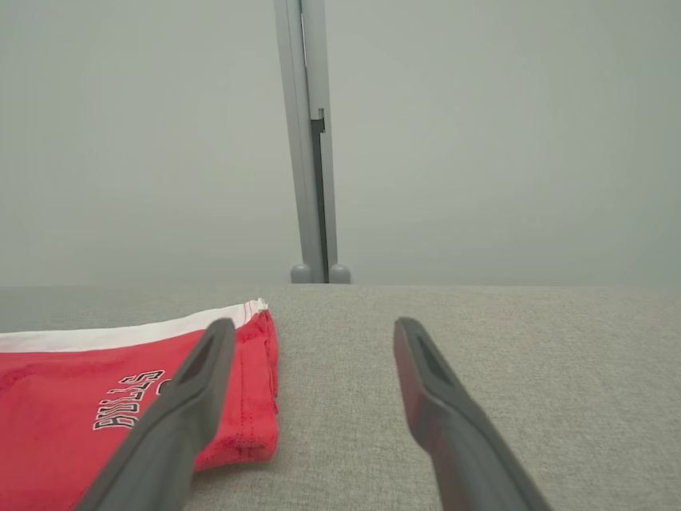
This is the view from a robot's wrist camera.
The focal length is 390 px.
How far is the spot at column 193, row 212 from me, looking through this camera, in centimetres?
72.1 centimetres
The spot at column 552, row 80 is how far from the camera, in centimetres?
57.8 centimetres
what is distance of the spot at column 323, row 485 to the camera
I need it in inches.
7.2 inches
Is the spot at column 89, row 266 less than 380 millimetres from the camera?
no
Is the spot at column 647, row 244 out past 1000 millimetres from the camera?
no
